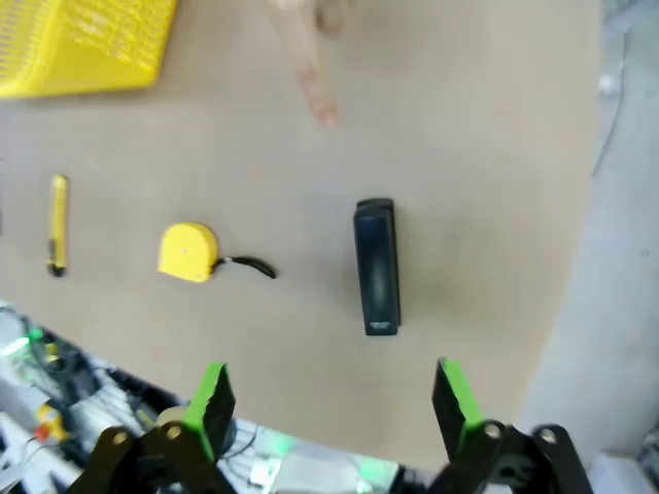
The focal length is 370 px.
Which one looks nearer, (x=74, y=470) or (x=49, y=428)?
(x=49, y=428)

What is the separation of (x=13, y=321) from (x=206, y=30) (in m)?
0.830

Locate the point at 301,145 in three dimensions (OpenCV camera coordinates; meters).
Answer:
(-0.027, -0.102, 0.337)

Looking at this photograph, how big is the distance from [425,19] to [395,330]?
11.30 inches

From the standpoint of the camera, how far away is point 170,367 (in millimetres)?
420

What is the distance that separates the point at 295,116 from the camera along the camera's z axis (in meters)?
0.333

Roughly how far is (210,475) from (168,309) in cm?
36.4

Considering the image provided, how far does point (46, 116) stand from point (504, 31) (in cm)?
58.3

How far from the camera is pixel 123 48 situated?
10.93 inches

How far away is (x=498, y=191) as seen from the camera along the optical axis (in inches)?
12.08

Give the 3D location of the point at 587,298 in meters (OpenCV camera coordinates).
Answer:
(0.948, 0.160, 1.144)

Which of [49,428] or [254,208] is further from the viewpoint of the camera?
[49,428]

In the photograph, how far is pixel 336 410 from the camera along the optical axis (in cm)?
38.0

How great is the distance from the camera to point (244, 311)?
38.0 cm

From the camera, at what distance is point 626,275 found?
108.8 cm

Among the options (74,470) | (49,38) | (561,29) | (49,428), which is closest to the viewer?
(49,38)

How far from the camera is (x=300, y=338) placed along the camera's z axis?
1.221ft

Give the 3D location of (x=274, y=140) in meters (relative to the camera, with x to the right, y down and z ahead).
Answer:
(-0.053, -0.109, 0.341)

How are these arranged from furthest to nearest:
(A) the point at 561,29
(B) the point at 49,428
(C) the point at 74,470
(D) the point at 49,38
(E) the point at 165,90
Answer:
1. (C) the point at 74,470
2. (B) the point at 49,428
3. (E) the point at 165,90
4. (A) the point at 561,29
5. (D) the point at 49,38

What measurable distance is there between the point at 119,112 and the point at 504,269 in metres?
0.451

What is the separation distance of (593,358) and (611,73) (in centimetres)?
109.0

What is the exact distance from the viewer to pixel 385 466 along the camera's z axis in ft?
1.750
